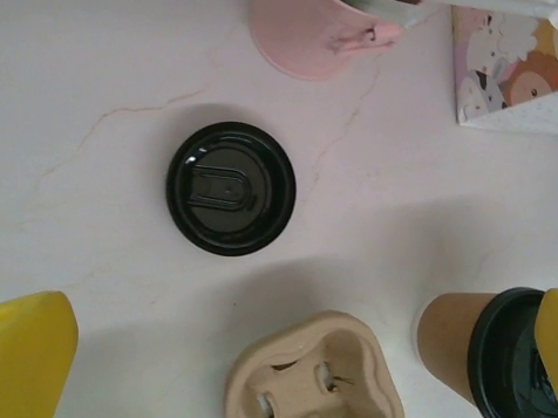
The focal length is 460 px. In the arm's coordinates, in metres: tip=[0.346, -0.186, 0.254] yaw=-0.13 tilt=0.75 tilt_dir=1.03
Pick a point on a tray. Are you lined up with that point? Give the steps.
Tray: at (314, 372)
Where the gripper would land if lowered vertically: (182, 271)
Error right in the image ≈ 0.092 m
Error up in the image ≈ -0.071 m
Image right, in the arm's axes = (cos(yaw), sin(yaw)) = (cos(-0.13), sin(-0.13)) = (0.992, -0.130)
Image up, in the arm's axes = (-sin(yaw), cos(yaw)) = (0.130, 0.992)
Move = error right × image right + error up × image up = 0.092 × (0.992, -0.130) + (-0.071) × (0.130, 0.992) = (0.082, -0.082) m
New position = tip + move = (0.346, -0.186) + (0.082, -0.082) = (0.428, -0.268) m
Distance to move = √(0.082² + (-0.082)²) = 0.116 m
Lined up (within 0.02 m)? 0.116 ≥ 0.02, so no
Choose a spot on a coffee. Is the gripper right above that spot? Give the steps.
Coffee: at (484, 355)
Where the gripper would land if lowered vertically: (182, 271)
Error right in the image ≈ 0.166 m
Error up in the image ≈ -0.049 m
Image right, in the arm's axes = (cos(yaw), sin(yaw)) = (cos(-0.13), sin(-0.13)) = (0.992, -0.130)
Image up, in the arm's axes = (-sin(yaw), cos(yaw)) = (0.130, 0.992)
Move = error right × image right + error up × image up = 0.166 × (0.992, -0.130) + (-0.049) × (0.130, 0.992) = (0.158, -0.070) m
New position = tip + move = (0.346, -0.186) + (0.158, -0.070) = (0.504, -0.256) m
Distance to move = √(0.158² + (-0.070)²) = 0.173 m
Lined up (within 0.02 m)? 0.173 ≥ 0.02, so no
